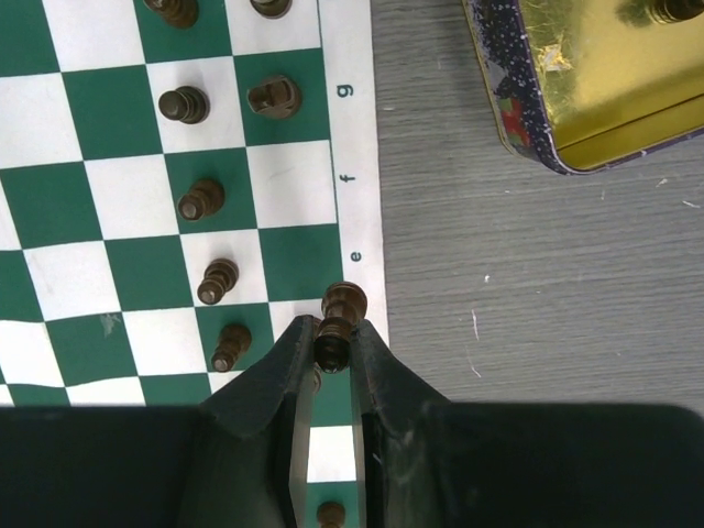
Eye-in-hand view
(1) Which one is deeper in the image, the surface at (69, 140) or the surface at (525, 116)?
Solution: The surface at (69, 140).
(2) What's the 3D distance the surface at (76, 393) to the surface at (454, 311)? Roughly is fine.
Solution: About 0.20 m.
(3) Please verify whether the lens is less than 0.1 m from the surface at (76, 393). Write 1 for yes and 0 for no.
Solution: 0
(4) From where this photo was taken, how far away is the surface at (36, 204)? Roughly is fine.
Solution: About 0.21 m.
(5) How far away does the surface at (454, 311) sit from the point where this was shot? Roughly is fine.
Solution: About 0.23 m.
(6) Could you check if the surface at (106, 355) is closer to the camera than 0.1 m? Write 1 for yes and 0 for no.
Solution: 0
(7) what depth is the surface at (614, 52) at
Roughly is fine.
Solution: About 0.20 m.
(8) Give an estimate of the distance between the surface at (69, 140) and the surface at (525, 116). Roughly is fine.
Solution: About 0.19 m.
